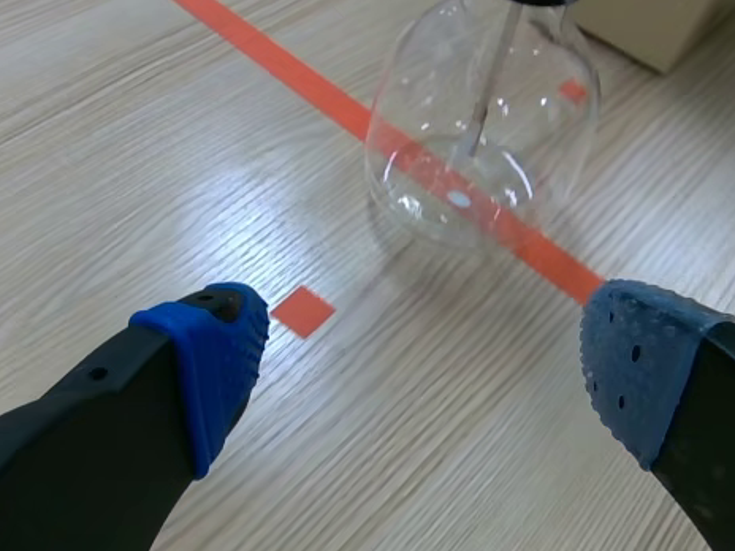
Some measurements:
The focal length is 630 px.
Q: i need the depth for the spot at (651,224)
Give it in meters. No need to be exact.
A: 0.30 m
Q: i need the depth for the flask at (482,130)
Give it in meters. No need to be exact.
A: 0.23 m
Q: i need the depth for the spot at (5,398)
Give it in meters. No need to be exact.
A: 0.23 m
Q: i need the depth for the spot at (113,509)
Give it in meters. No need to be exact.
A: 0.09 m
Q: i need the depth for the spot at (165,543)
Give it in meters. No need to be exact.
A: 0.21 m
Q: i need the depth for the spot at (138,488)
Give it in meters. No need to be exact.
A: 0.09 m
